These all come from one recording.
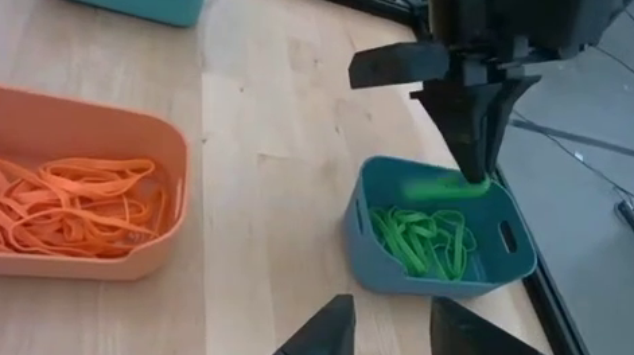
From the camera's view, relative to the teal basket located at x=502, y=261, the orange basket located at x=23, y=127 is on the left.
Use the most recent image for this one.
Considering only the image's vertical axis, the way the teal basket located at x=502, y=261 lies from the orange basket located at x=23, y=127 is down.
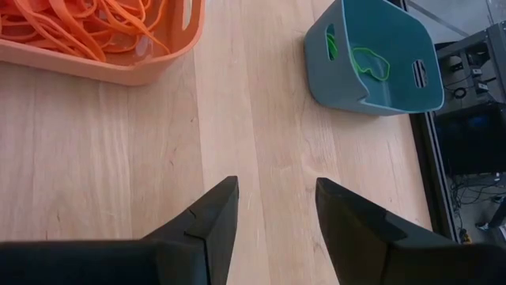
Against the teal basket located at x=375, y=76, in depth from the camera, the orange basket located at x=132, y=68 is closer.
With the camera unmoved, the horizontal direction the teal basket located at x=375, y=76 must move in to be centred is left.
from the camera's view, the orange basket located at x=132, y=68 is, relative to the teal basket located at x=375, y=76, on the left.
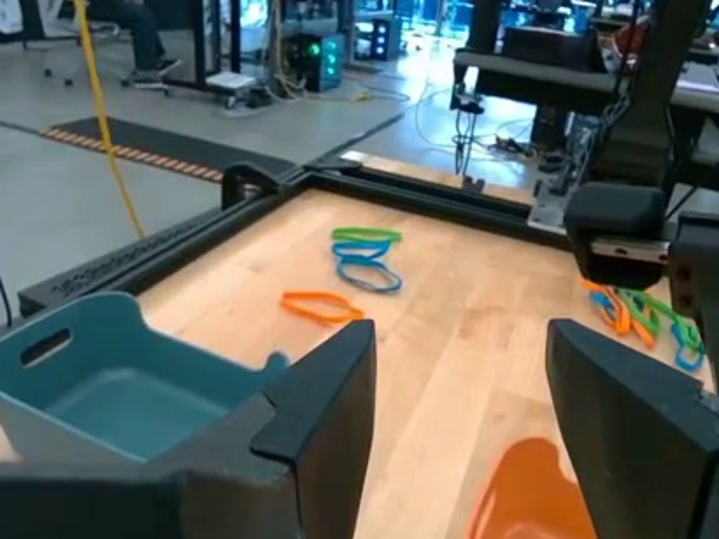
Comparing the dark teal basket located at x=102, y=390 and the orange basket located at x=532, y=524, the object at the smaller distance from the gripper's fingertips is the orange basket.
